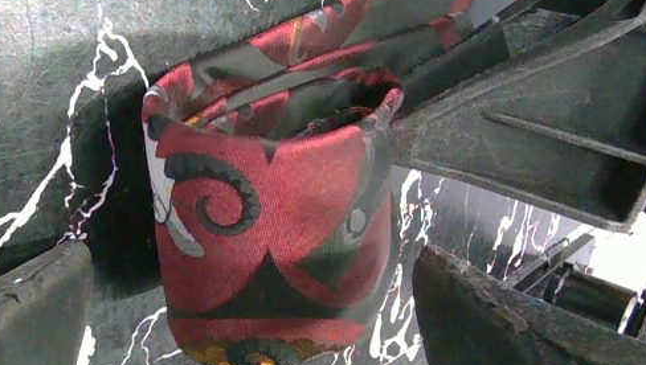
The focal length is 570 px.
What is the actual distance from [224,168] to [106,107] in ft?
0.133

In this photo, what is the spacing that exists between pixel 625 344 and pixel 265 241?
7.3cm

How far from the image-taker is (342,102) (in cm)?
19.5

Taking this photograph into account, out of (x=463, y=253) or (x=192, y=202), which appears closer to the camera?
(x=192, y=202)

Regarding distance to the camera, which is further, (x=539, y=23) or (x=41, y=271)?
(x=539, y=23)

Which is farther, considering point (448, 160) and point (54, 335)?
point (448, 160)

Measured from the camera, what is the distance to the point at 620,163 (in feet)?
0.605

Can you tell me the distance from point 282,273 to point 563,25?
0.138m

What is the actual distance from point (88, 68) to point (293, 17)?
2.92 inches

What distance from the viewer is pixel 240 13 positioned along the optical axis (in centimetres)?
16.8

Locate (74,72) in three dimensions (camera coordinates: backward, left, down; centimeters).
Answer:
(-13.2, 6.0, -2.7)

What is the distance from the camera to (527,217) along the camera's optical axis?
43.0cm

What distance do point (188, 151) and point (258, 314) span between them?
4.4cm

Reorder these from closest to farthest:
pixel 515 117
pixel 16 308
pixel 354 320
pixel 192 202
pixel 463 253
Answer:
1. pixel 16 308
2. pixel 192 202
3. pixel 354 320
4. pixel 515 117
5. pixel 463 253

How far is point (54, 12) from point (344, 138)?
0.072 meters

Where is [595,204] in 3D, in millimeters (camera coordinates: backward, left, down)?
(-187, -84, 7)

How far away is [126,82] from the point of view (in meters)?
0.144

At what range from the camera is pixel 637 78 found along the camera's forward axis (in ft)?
0.575

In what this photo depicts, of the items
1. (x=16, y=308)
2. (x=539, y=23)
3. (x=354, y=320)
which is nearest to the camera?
(x=16, y=308)

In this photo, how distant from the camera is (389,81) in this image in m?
0.208

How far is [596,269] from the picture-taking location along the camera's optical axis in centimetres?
64.2

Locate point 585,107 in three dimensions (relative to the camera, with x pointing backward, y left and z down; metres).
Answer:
(-0.179, -0.077, -0.022)

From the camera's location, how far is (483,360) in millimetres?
105
